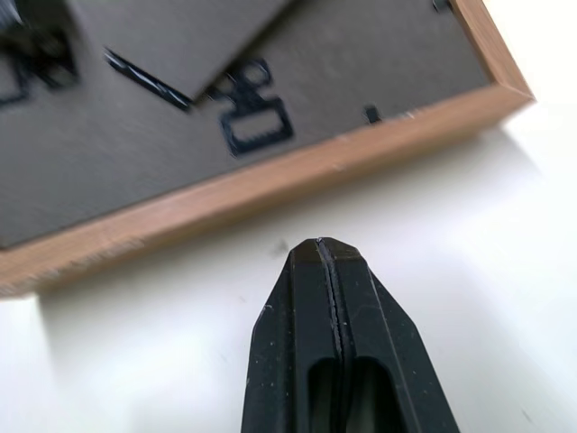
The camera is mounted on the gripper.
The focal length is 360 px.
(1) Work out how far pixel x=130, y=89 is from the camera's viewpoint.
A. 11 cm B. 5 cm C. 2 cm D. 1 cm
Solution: A. 11 cm
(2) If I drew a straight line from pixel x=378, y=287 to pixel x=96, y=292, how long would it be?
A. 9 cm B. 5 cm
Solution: A. 9 cm
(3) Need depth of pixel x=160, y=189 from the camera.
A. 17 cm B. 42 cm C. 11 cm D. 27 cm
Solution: C. 11 cm
